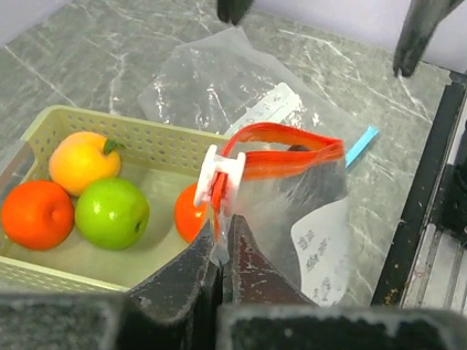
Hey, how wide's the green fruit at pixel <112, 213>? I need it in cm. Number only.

7.7

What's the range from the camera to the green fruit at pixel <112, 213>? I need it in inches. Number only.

18.1

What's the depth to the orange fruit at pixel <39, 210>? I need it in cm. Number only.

45.9

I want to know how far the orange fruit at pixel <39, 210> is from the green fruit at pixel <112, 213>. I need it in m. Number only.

0.079

